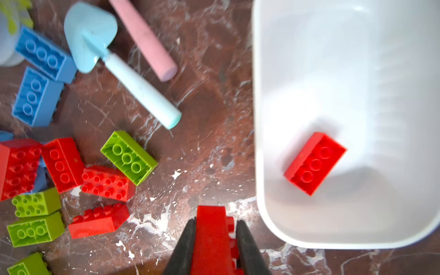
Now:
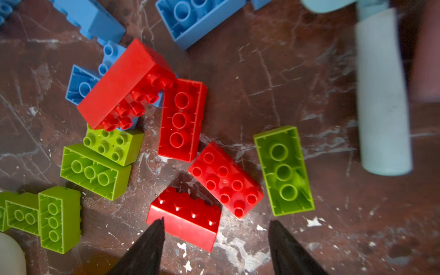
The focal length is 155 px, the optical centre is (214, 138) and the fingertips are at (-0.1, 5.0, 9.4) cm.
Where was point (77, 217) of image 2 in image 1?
[46, 271]
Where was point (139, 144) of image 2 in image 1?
[58, 195]
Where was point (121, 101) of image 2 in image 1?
[6, 176]
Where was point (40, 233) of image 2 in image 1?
out of view
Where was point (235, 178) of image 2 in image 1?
[106, 178]
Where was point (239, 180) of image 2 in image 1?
[108, 178]
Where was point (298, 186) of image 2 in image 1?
[139, 160]
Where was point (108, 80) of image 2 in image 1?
out of view
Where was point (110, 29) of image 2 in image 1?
out of view
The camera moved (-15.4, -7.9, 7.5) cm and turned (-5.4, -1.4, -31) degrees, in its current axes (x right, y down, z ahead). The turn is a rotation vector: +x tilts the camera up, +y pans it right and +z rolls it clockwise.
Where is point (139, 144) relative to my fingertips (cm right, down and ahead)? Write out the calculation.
Same point in image 1: (58, 195)
Lens distortion: small
Corrected for the turn = (58, 195) rotated by (5.4, 1.4, 31) degrees = (63, 95)
Disparity in x = 63 - 139 = -76 px
Pixels from centre = 63 - 214 = -151 px
Depth = (focal length * move right - pixels from centre * move ahead) / disparity = (155 * (-15.4) - (-151) * 7.5) / (-76) = (-2387 - (-1132.5)) / (-76) = -1254.5 / (-76) = 16.5 cm
Right of the camera = (x - centre x) * depth / focal length = (139 - 214) * 16.5 / 155 = -8.0 cm
Down from the camera = (y - centre y) * depth / focal length = (144 - 138) * 16.5 / 155 = 0.6 cm
Offset = (right, down, depth) - fingertips = (-8.0, 0.6, 16.5) - (-0.1, 5.0, 9.4) = (-7.9, -4.4, 7.1) cm
Between the fingers? no
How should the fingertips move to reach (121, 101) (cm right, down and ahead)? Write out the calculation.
Same point in image 1: (6, 176)
Lens distortion: small
Corrected for the turn = (6, 176) rotated by (5.4, 1.4, 31) degrees = (27, 52)
Disparity in x = 27 - 121 = -94 px
Pixels from centre = 27 - 214 = -187 px
Depth = (focal length * move right - pixels from centre * move ahead) / disparity = (155 * (-15.4) - (-187) * 7.5) / (-94) = (-2387 - (-1402.5)) / (-94) = -984.5 / (-94) = 10.5 cm
Right of the camera ≈ -6.2 cm
Down from the camera ≈ -2.3 cm
Offset = (right, down, depth) - fingertips = (-6.2, -2.3, 10.5) - (-0.1, 5.0, 9.4) = (-6.1, -7.3, 1.1) cm
Between the fingers? no
